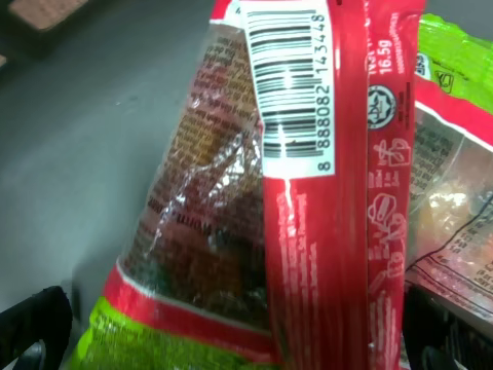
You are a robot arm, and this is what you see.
Input: How much should the claw move across and up or down to aim at the green packet @ (484, 72)? (in cm) Number only. Count right and down as positive.
Output: [+6.5, -6.1]
Input: which direction should the robot hand go, and how much, to face the red stick pack @ (392, 226) straight on
(in cm) Number only. Count right and down as positive.
Output: [+3.4, -3.3]
Input: What is the projected distance from the fingertips to the green packet @ (484, 72) along the approach direction? (in cm) Number only.
Output: 2.0
